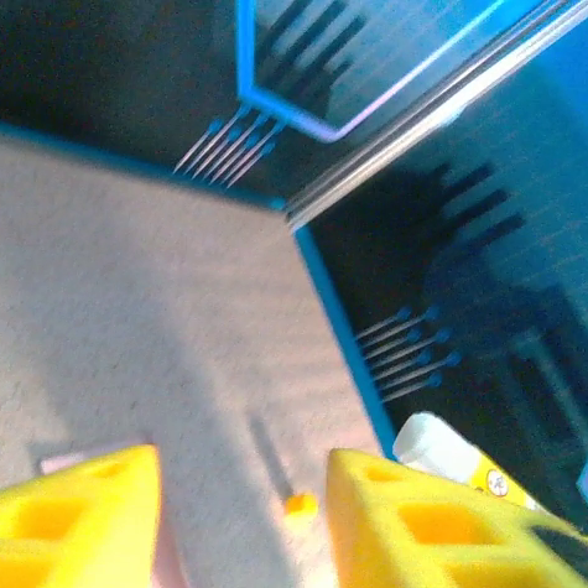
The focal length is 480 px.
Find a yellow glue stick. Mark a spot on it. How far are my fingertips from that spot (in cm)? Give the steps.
Where the fingertips would meet: at (240, 473), depth ≈ 9.3 cm
Yellow glue stick: at (427, 446), depth ≈ 17.7 cm
Ahead = object depth - fingertip depth = 17.7 - 9.3 = 8.4 cm
Right of the fingertips ≈ 7.0 cm
Down from the fingertips ≈ 2.1 cm
Distance = √(ahead² + right² + down²) = √(8.4² + 7.0² + 2.1²) = 11.1 cm
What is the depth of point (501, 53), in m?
0.644
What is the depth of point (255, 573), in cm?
45.4
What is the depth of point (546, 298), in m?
0.628
